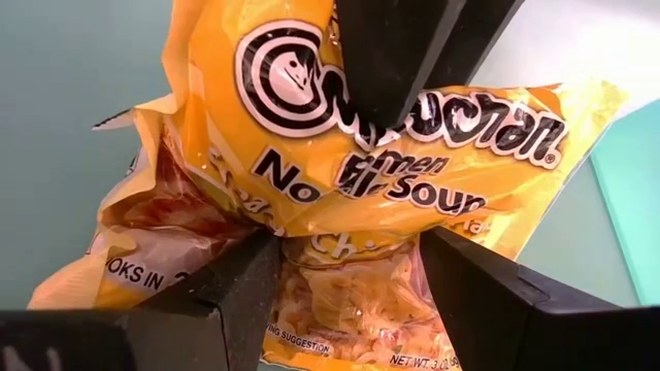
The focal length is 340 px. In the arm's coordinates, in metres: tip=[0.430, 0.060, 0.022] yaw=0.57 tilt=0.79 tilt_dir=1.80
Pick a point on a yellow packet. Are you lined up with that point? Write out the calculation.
Yellow packet: pixel (392, 134)
Spot straight below the gripper: (362, 243)
Error right in the picture ≈ -0.009 m (measured in the arm's xy plane; from this camera angle, the point appears right of the landing spot)
Error up in the picture ≈ 0.018 m
Picture right, in the arm's axes = (cos(yaw), sin(yaw)) = (cos(0.57), sin(0.57)) = (0.842, 0.540)
Picture up, in the arm's axes = (-sin(yaw), cos(yaw)) = (-0.540, 0.842)
Move = error right · picture right + error up · picture up = -0.009 · (0.842, 0.540) + 0.018 · (-0.540, 0.842) = (-0.017, 0.010) m
Target = tip + move = (0.430, 0.060) + (-0.017, 0.010) = (0.413, 0.070) m
Distance to move = √((-0.017)² + 0.010²) = 0.01972 m
Lined up (within 0.02 m)? 0.01972 < 0.02, so yes
